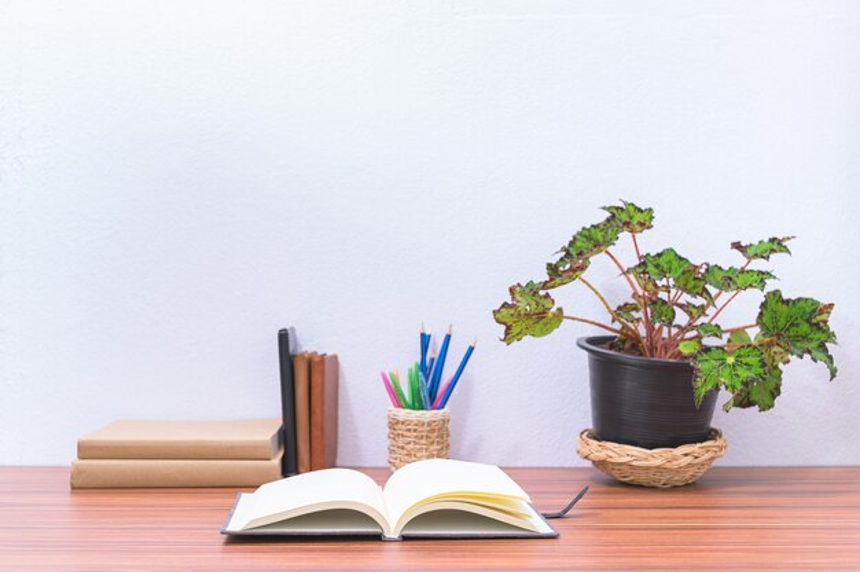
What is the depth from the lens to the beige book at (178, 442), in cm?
115.3
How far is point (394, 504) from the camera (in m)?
0.941
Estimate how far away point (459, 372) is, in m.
1.253
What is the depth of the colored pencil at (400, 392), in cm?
124.2
